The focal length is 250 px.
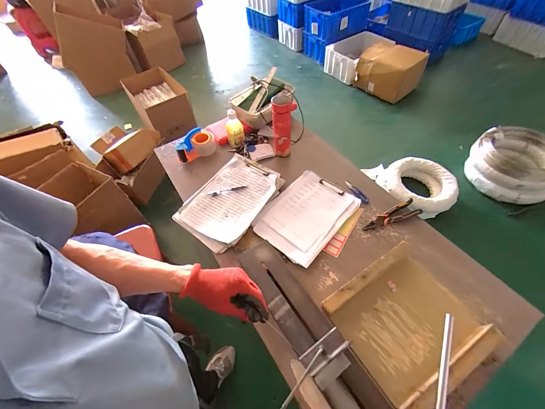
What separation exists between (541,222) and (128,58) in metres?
3.112

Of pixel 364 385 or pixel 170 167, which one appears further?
pixel 170 167

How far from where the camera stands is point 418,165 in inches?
57.43

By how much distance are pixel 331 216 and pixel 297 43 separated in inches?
83.73

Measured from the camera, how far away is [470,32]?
6.117 ft

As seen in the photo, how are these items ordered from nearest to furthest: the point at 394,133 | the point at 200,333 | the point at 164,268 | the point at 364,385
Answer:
1. the point at 164,268
2. the point at 364,385
3. the point at 200,333
4. the point at 394,133

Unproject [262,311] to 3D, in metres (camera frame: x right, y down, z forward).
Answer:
(-0.017, 0.180, 0.416)

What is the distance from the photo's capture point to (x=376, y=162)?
186.2 cm

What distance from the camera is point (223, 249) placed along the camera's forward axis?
0.733 metres

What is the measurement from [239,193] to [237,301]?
1.522 ft

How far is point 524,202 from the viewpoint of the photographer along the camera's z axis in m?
1.332

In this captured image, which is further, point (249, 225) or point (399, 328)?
point (249, 225)

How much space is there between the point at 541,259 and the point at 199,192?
67.20 inches

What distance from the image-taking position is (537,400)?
3.504 feet

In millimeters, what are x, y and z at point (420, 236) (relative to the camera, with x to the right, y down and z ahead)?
(430, 92, 717)

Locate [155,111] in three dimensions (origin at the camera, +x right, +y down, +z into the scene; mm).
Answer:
(-818, -652, 1735)

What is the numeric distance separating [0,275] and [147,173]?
154.7 cm

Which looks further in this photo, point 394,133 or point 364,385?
point 394,133

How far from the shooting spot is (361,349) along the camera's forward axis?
1.871ft

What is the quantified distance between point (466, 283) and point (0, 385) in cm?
83.1

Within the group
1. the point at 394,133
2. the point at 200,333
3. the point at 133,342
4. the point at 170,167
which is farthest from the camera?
the point at 394,133

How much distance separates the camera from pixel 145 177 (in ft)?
5.245

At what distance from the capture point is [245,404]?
0.994m
